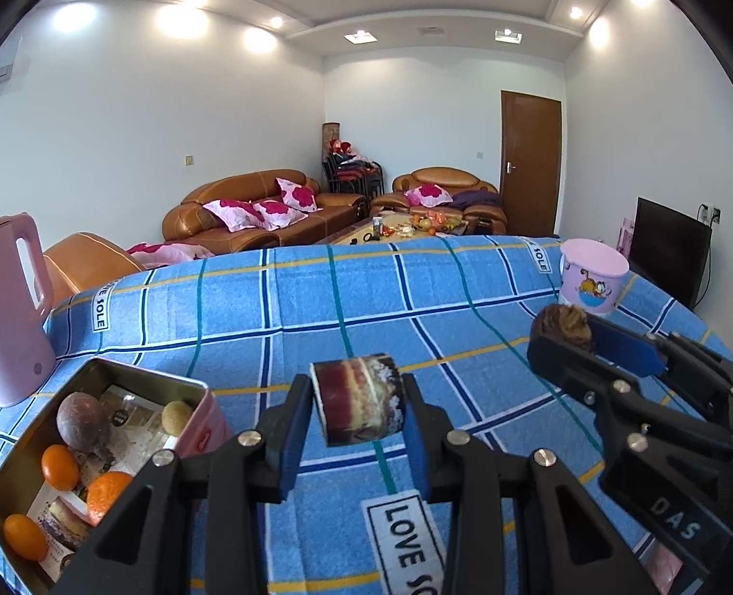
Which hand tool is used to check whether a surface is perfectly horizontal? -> A spirit level.
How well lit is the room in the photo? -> The room is brightly lit by several ceiling lights.
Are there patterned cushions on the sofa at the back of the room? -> Yes, there are.
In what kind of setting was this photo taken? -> It was taken indoors, in what looks like a living room with sofas.
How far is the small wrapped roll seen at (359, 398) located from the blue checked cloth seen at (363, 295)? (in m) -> about 0.236 meters
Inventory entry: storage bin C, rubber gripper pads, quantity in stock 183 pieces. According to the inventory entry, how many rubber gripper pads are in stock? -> The entry lists 183 rubber gripper pads in stock.
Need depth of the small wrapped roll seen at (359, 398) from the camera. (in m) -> about 0.094 meters
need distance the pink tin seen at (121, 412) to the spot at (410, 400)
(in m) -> about 0.247 meters
